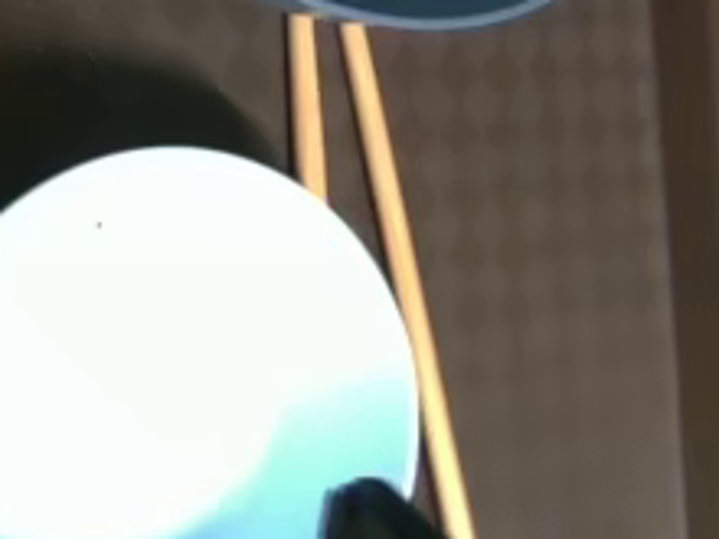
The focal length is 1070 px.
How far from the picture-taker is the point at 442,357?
318mm

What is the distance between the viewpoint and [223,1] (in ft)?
0.891

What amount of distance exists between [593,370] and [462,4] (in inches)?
5.65

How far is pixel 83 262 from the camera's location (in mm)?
248

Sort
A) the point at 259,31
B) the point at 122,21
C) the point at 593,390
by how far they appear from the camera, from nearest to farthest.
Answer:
1. the point at 122,21
2. the point at 259,31
3. the point at 593,390

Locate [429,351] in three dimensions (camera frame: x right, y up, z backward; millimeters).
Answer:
(18, -22, -313)

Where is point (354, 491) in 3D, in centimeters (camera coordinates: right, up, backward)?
(-0.1, -1.8, -9.3)

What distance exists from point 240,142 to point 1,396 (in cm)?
8.9

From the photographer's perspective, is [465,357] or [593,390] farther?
[593,390]

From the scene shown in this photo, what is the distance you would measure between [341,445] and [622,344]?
0.433 ft

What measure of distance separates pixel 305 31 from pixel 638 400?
16.5cm

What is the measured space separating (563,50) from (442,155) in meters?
0.059

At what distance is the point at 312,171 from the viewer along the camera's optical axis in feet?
0.940

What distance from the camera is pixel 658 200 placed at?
370 mm

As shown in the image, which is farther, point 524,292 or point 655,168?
point 655,168

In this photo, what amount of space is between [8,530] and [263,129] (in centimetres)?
11.9

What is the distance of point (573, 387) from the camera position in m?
0.349

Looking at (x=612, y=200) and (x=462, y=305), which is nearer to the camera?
(x=462, y=305)

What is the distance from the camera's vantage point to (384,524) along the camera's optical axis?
8.5cm

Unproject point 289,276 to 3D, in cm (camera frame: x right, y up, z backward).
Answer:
(-1.7, -0.1, -25.6)

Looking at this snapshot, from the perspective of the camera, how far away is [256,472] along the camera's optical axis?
0.277 meters

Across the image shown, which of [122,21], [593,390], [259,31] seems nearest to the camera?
[122,21]

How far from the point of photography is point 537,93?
0.338 meters
